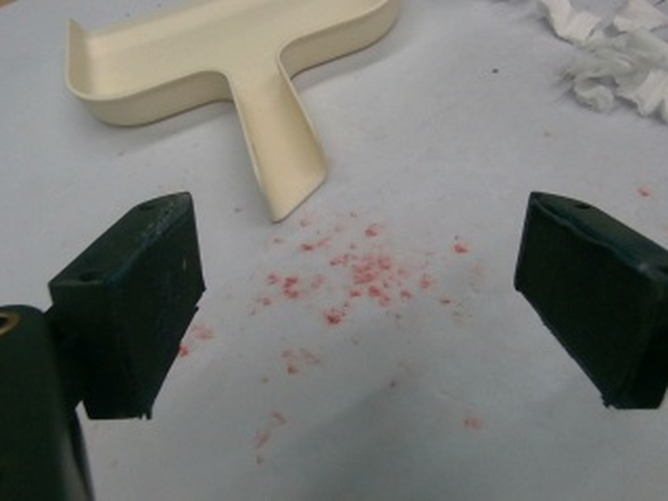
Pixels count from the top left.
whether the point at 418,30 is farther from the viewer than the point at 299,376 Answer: yes
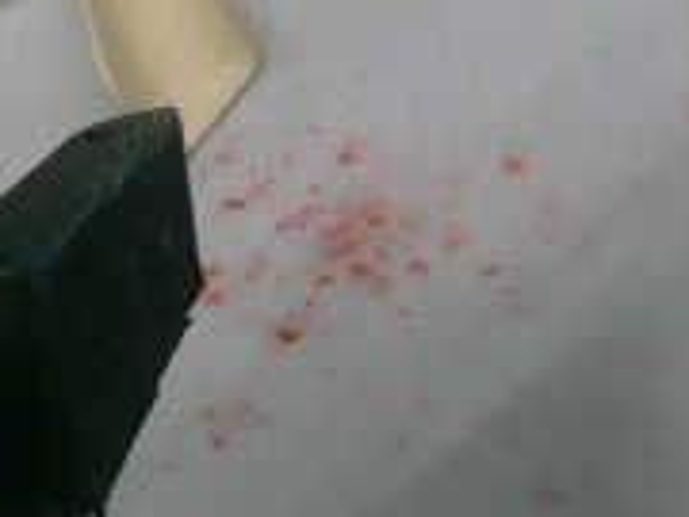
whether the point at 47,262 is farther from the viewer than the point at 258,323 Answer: no
